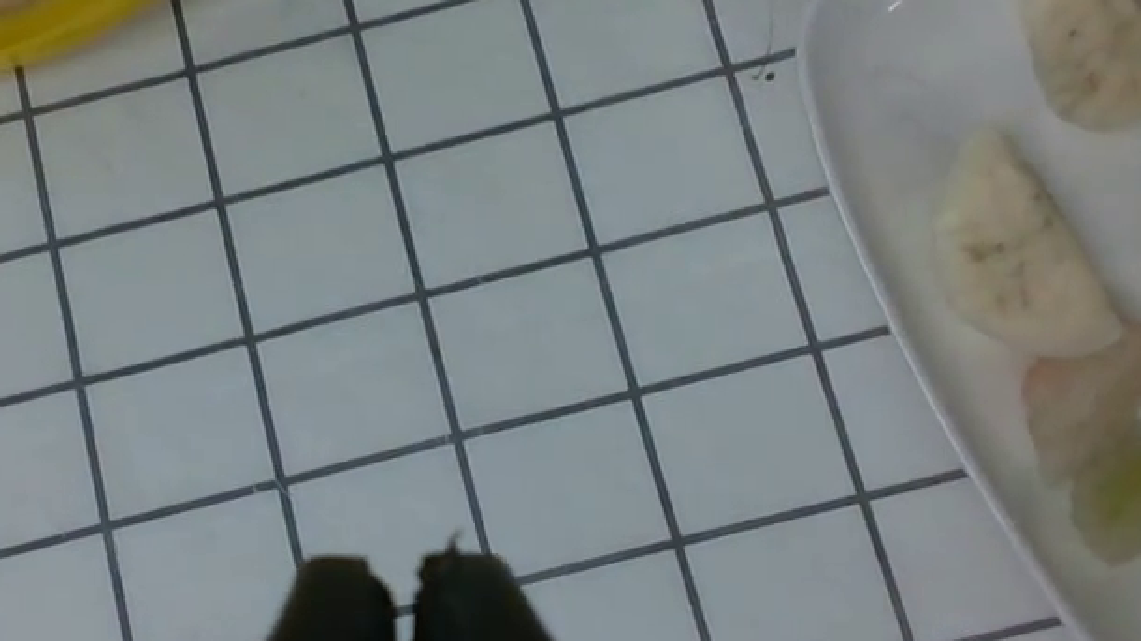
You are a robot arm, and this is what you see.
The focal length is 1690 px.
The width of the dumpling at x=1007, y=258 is 33 mm.
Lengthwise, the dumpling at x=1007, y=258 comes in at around 51 mm.
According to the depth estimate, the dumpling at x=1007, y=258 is 411 mm from the camera.
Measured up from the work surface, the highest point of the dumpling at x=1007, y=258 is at 29 mm.
